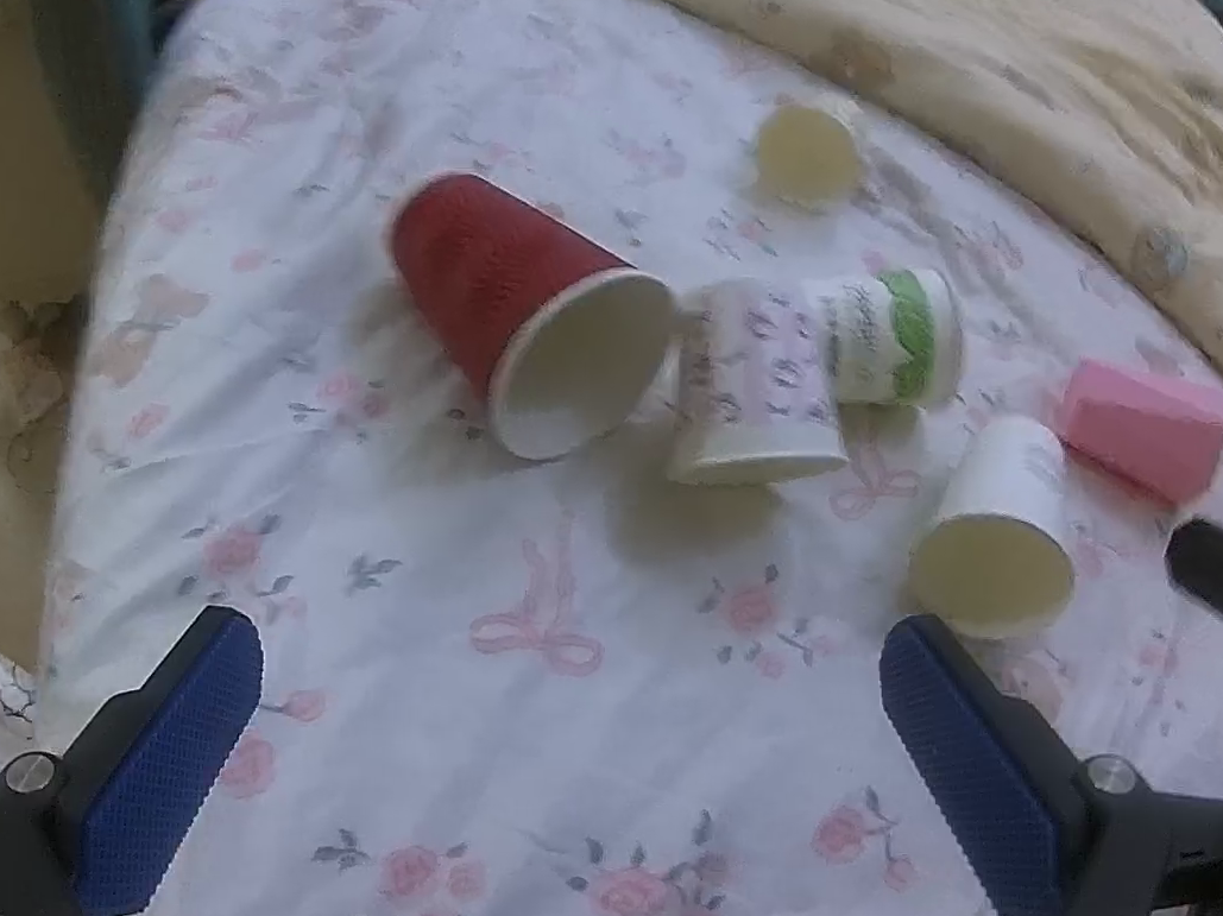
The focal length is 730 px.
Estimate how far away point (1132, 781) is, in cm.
5.8
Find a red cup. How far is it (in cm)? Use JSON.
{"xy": [548, 323], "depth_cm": 25.1}
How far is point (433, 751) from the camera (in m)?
0.221
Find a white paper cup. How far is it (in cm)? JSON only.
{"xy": [752, 381], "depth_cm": 26.0}
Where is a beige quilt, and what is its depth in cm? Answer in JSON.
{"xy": [1036, 49], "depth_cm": 54.4}
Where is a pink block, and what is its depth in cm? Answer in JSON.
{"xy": [1155, 430], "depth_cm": 30.3}
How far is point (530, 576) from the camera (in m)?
0.271
